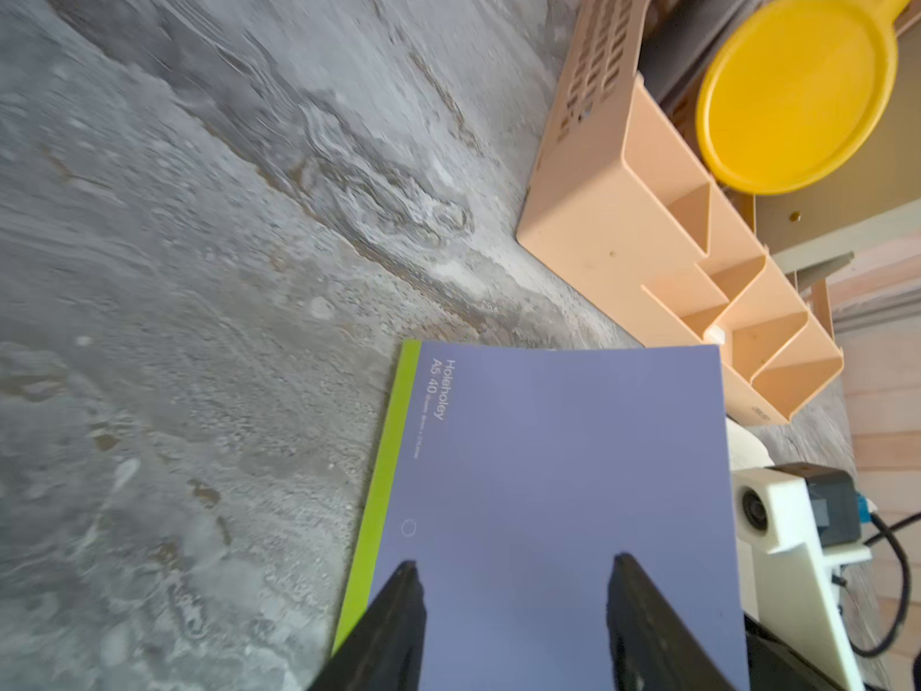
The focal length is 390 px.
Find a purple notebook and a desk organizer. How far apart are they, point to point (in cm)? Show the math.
Purple notebook: pixel (582, 459), depth ≈ 16.3 cm
Desk organizer: pixel (632, 224), depth ≈ 21.9 cm
Difference across the image ≈ 11.7 cm
Depth difference = 21.9 - 16.3 = 5.6 cm
Total distance = √(difference across the image² + depth difference²) = √(11.7² + 5.6²) = 13.0 cm
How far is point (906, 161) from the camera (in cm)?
25.8
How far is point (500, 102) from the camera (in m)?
0.286
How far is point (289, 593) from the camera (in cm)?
14.9
